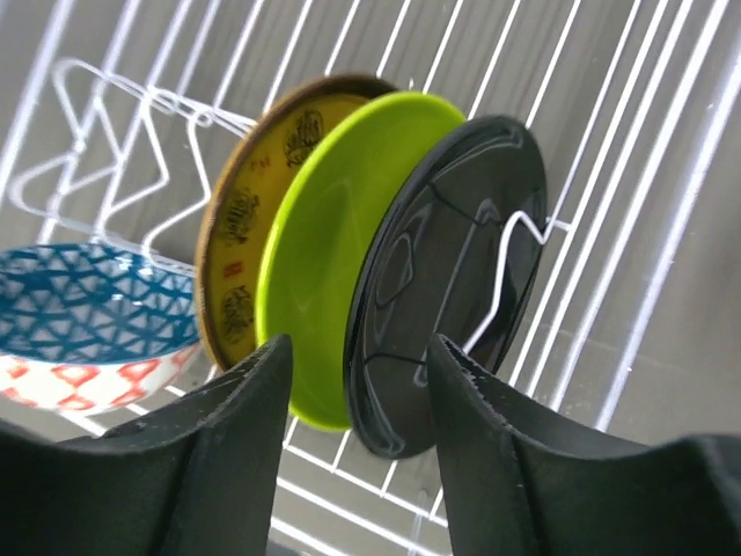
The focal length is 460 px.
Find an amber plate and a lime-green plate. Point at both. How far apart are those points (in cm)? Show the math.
Amber plate: pixel (237, 249), depth ~ 15.9 cm
Lime-green plate: pixel (330, 255), depth ~ 17.1 cm
Gap across the image ~ 3.1 cm
Depth gap = 17.1 - 15.9 = 1.2 cm
Total distance = sqrt(gap across the image**2 + depth gap**2) = sqrt(3.1**2 + 1.2**2) = 3.3 cm
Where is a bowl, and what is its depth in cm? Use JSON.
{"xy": [81, 313], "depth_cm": 26.0}
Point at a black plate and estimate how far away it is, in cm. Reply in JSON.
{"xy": [446, 255], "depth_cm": 18.2}
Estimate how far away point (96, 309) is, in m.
0.265
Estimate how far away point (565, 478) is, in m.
0.047
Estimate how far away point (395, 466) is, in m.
0.271
